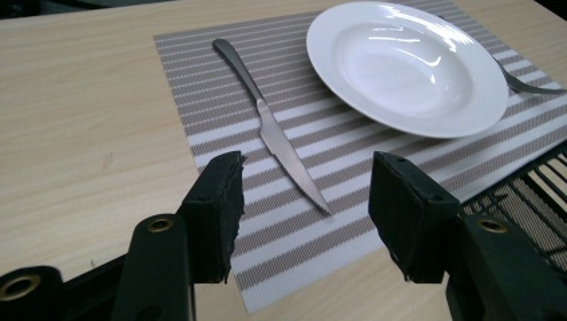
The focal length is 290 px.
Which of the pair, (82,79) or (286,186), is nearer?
(286,186)

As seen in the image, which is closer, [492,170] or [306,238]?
[306,238]

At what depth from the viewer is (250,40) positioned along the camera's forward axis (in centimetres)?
33.8

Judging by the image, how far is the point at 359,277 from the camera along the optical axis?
0.206m

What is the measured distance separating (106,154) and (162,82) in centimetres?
9.2

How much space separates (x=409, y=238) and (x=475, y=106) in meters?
0.267

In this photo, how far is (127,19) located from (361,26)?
272mm

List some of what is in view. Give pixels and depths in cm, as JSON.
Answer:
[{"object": "knife", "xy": [274, 137], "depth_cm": 26.2}]

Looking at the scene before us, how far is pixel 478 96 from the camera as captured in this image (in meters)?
0.291

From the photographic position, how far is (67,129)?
242 millimetres

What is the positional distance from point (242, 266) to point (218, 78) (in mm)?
189

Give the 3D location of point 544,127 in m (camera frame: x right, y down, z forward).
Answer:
(0.291, -0.037, 0.321)

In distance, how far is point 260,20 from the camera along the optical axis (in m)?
0.364

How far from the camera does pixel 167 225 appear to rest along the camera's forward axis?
70 millimetres

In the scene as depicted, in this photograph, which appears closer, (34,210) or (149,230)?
(149,230)

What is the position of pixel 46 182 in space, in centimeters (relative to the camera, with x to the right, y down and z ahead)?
(-17.7, 1.6, 21.5)

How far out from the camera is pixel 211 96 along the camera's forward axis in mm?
282

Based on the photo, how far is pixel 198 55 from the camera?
31.2 centimetres
